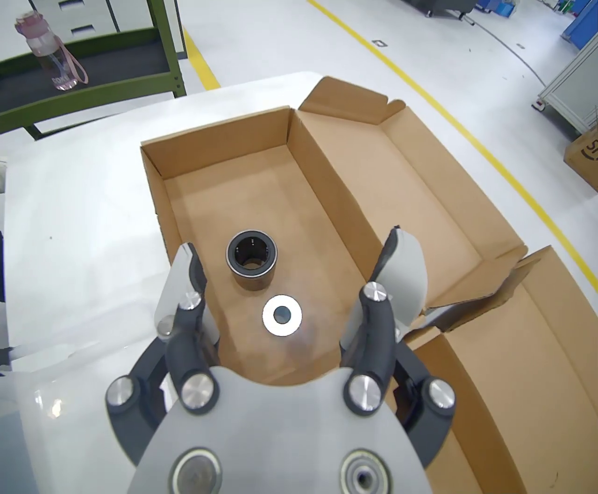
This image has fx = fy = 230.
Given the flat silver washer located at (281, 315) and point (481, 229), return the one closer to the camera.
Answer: The flat silver washer located at (281, 315) is closer to the camera.
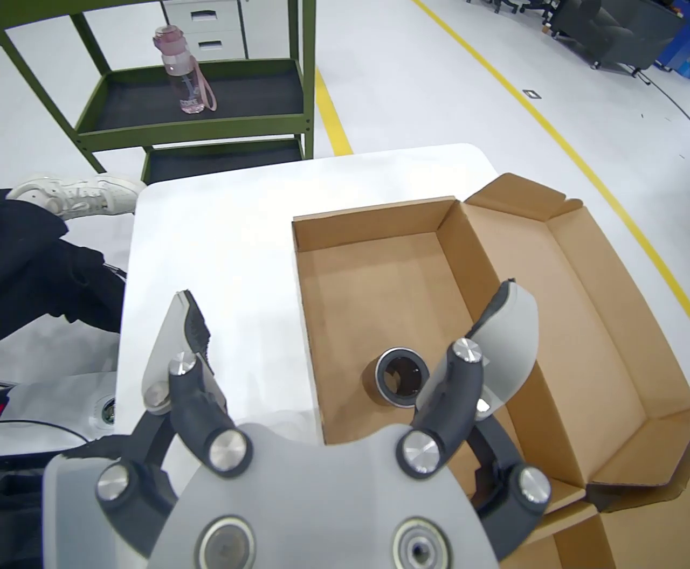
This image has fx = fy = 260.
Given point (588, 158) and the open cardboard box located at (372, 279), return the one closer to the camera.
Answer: The open cardboard box located at (372, 279) is closer to the camera.
